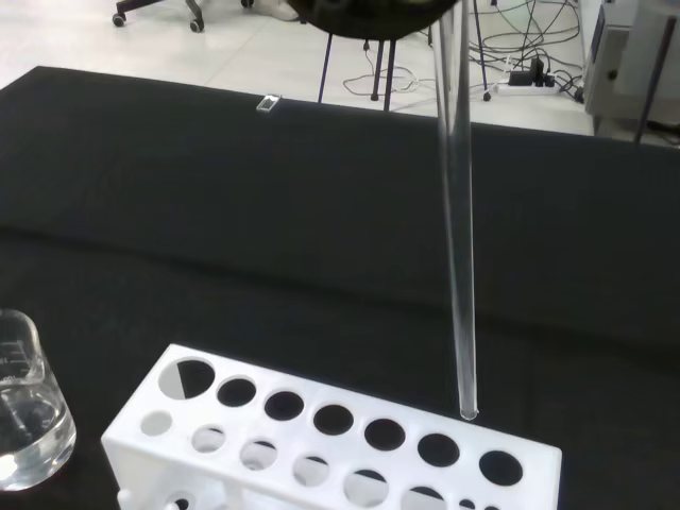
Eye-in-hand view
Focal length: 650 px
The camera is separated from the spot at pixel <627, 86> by 210.5 centimeters.
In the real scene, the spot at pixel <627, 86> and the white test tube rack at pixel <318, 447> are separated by 209.9 centimeters, point to point.
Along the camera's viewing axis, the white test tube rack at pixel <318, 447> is 33.5 centimeters out.
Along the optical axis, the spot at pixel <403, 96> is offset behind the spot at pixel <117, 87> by 162.4 centimeters.
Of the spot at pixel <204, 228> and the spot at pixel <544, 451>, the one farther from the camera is the spot at pixel <204, 228>.
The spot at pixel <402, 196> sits 66.9 centimeters from the camera.
